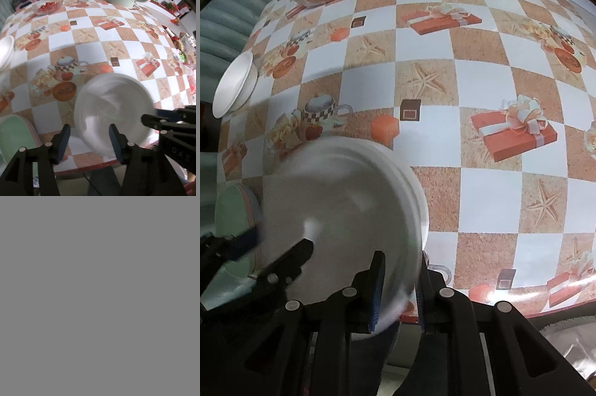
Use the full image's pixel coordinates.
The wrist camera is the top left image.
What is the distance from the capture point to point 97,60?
0.20m

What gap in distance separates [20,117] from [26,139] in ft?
0.20

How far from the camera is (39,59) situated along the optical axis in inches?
7.21

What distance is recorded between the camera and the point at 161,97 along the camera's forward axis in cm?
22.7

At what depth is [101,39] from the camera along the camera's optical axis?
0.699 ft

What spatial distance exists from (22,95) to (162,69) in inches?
16.02

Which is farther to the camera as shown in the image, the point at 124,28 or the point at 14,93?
the point at 124,28

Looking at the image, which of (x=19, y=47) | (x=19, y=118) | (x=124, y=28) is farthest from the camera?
(x=124, y=28)

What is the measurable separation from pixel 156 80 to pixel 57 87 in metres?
0.26

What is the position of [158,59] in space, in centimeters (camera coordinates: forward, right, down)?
(24.1, 20.1, -12.9)

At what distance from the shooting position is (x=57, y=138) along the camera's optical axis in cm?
8.0

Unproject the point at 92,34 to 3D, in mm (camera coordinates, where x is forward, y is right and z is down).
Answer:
(211, -10, -176)

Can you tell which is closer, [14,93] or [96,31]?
[14,93]

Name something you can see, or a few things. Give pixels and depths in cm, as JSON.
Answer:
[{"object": "table", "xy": [106, 49], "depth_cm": 21.2}]

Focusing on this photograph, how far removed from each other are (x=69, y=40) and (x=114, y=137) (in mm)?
239

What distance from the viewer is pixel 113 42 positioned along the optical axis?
0.714 ft

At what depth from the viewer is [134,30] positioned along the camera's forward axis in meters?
0.24

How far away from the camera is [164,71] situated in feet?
0.79
